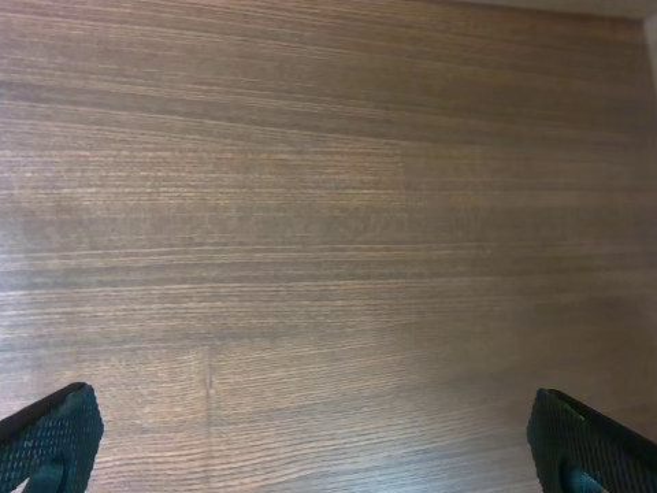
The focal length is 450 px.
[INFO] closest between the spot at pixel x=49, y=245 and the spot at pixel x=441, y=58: the spot at pixel x=49, y=245
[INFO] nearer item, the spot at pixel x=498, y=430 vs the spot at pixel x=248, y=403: the spot at pixel x=248, y=403
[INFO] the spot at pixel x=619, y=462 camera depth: 7.0 cm
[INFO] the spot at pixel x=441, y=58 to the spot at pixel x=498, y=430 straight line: 33.0 cm
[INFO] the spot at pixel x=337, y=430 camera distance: 33.2 cm
